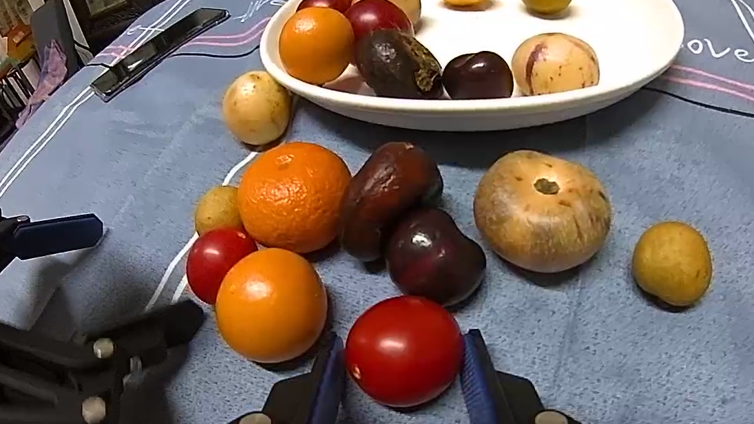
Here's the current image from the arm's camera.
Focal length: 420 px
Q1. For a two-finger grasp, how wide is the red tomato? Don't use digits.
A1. Three centimetres

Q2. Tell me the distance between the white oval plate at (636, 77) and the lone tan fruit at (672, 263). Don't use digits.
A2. Eight centimetres

